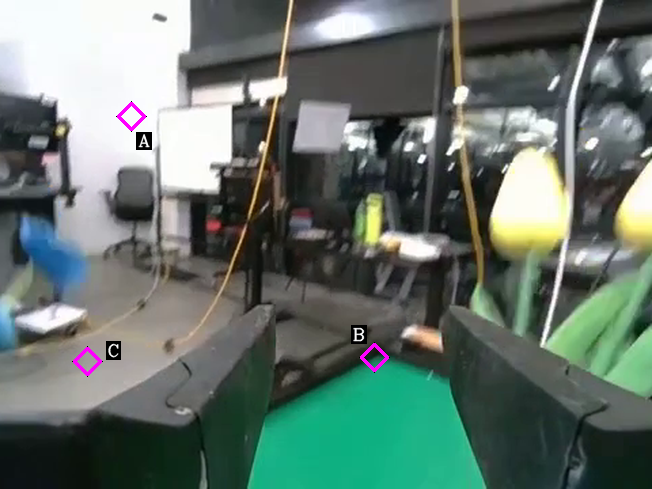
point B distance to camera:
0.70 metres
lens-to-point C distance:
2.42 metres
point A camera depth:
4.36 metres
